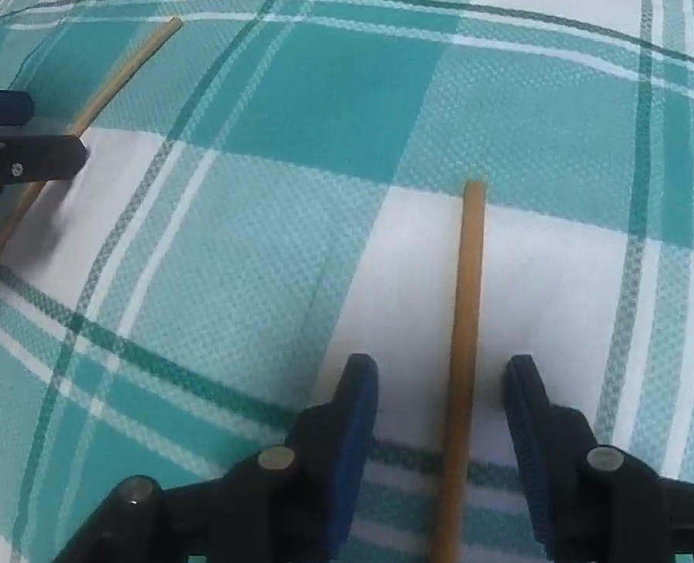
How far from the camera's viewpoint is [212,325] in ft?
0.47

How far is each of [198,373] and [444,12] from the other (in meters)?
0.17

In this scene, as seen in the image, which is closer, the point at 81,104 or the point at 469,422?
the point at 469,422

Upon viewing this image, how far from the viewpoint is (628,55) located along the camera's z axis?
0.490 feet

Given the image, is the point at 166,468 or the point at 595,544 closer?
the point at 595,544

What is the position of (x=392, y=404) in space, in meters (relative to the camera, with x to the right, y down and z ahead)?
(0.011, 0.033, 0.125)

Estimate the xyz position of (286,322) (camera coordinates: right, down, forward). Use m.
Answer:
(-0.018, 0.012, 0.139)

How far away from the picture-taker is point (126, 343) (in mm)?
148

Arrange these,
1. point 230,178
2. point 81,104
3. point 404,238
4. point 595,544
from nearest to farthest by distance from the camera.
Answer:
point 595,544 < point 404,238 < point 230,178 < point 81,104

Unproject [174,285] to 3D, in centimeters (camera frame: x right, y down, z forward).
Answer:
(-5.7, 0.2, 15.1)

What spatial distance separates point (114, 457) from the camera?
0.13 meters

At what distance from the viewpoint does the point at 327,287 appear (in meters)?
0.14

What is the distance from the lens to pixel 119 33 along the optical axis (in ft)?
0.72

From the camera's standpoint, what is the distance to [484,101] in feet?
0.50

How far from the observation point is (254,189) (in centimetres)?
15.8

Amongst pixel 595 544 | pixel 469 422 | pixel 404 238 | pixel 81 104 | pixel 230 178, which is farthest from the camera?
pixel 81 104

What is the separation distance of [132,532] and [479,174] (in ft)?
0.44

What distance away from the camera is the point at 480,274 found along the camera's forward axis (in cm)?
13.2

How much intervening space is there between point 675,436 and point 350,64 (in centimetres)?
17.0

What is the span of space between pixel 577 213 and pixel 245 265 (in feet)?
0.34

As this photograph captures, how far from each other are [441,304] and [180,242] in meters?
0.09

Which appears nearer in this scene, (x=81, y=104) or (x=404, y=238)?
(x=404, y=238)

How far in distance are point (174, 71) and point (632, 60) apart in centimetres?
19.7
